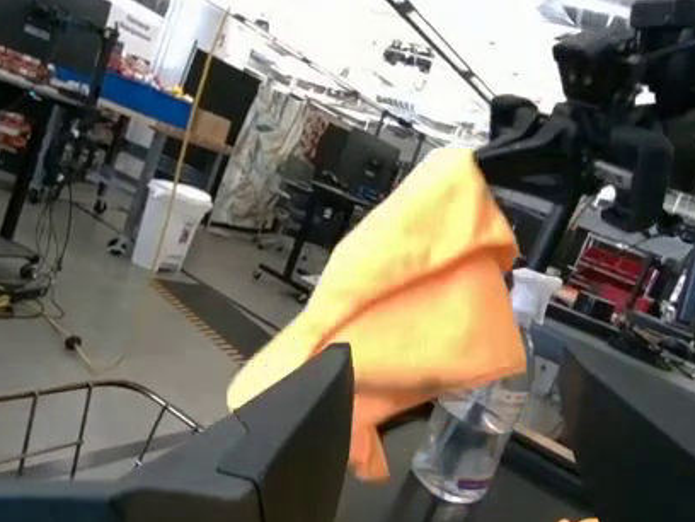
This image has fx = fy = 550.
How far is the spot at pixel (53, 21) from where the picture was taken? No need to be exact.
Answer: The depth is 295 cm.
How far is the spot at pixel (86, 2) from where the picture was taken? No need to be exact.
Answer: The depth is 305 cm.
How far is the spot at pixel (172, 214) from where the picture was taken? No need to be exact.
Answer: The depth is 382 cm.
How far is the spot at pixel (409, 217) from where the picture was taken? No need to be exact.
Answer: The depth is 35 cm.
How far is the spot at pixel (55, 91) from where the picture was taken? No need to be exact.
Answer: The depth is 293 cm.
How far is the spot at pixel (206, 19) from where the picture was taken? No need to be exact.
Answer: The depth is 505 cm.
